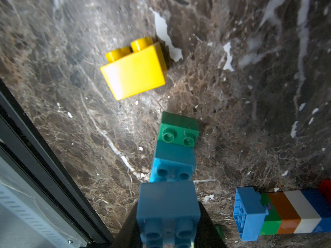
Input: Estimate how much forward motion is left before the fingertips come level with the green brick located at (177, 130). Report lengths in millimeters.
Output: 33 millimeters.
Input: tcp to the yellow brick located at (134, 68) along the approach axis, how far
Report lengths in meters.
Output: 0.018 meters.
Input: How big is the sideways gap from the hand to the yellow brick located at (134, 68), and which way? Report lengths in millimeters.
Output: 18 millimeters to the left.
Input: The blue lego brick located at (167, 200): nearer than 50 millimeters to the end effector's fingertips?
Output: Yes.
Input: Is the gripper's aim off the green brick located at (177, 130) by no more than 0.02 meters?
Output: No.
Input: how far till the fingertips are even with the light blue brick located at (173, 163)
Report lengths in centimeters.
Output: 1.7 centimeters.
